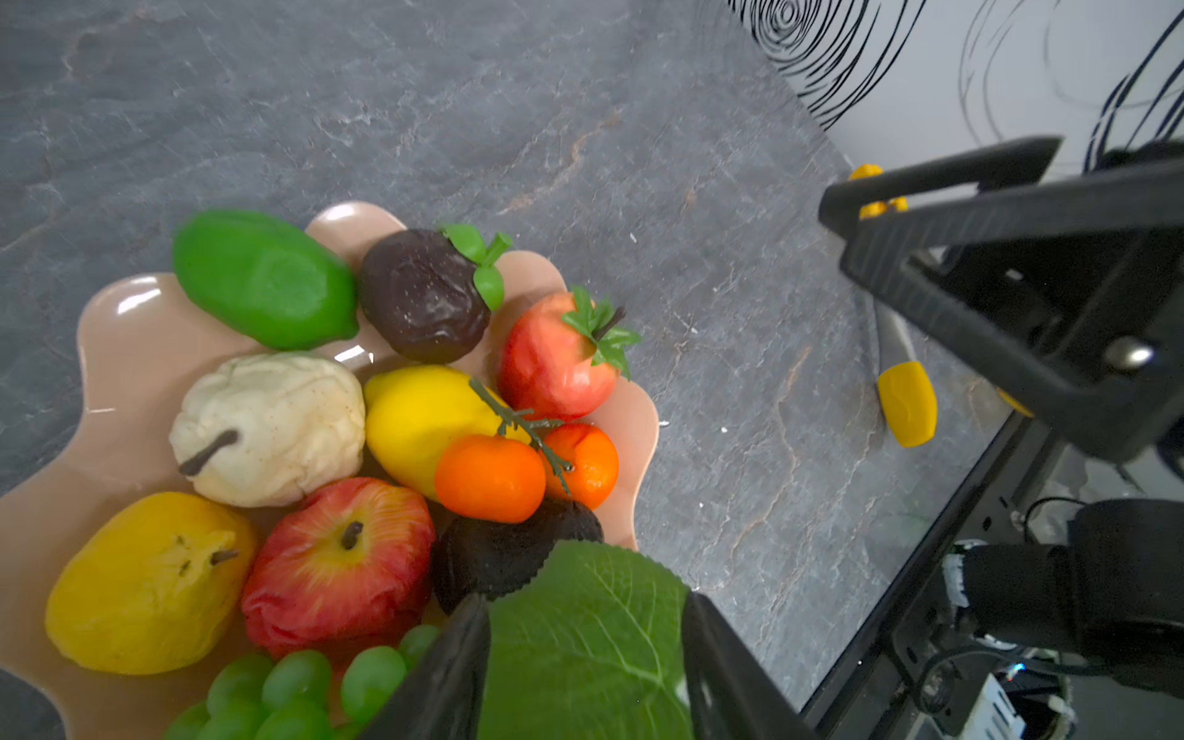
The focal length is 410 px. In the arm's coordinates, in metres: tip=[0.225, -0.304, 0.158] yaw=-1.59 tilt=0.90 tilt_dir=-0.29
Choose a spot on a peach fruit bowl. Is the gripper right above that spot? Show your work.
Peach fruit bowl: at (127, 359)
Going straight down, the gripper lands at: (523, 592)
Gap right in the image: about -0.160 m
Gap up in the image: about 0.083 m
Image right, in the arm's axes = (cos(yaw), sin(yaw)) = (cos(-1.59), sin(-1.59)) = (-0.019, -1.000)
Image up, in the arm's axes = (-sin(yaw), cos(yaw)) = (1.000, -0.019)
Move = gap right * image right + gap up * image up = -0.160 * (-0.019, -1.000) + 0.083 * (1.000, -0.019) = (0.086, 0.158) m
Goal = tip + move = (0.225, -0.304) + (0.086, 0.158) = (0.311, -0.146) m
Distance to move = sqrt(0.086^2 + 0.158^2) = 0.180 m
Lined up (within 0.02 m)? 0.180 >= 0.02, so no
